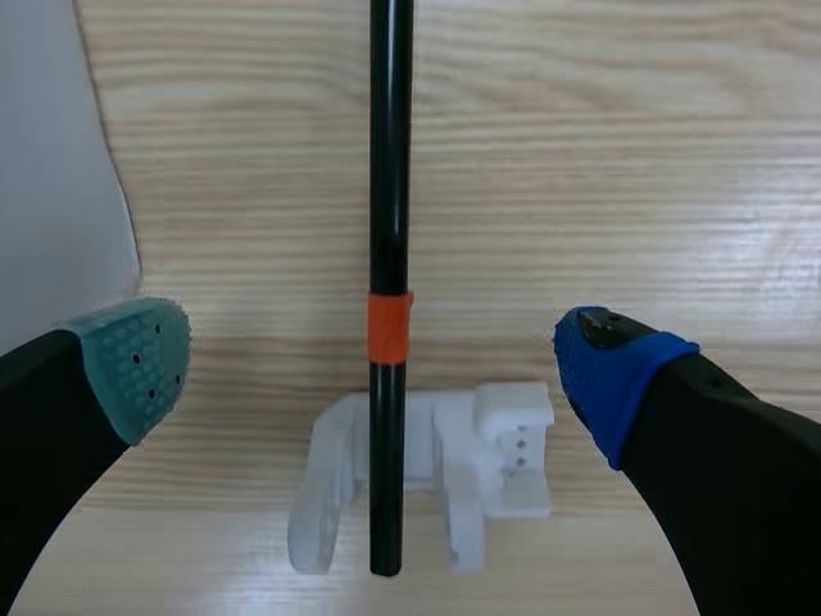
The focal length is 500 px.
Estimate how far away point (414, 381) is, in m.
0.191
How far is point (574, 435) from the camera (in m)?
0.199
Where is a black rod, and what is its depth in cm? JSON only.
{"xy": [389, 154], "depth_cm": 13.3}
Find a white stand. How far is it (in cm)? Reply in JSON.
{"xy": [436, 474], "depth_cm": 17.8}
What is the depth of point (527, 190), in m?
0.165
